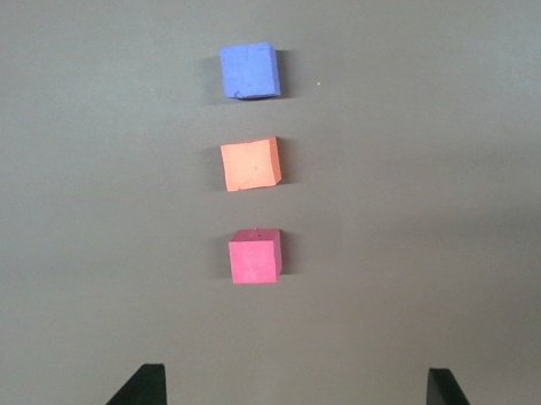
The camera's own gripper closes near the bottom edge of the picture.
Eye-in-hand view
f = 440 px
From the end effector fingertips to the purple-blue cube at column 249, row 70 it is 449 mm.
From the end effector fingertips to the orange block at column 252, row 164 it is 424 mm.
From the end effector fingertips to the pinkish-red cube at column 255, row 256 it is 433 mm.
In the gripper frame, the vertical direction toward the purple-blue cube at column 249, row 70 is up.
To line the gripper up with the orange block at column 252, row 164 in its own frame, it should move 82 mm to the left and 104 mm up.
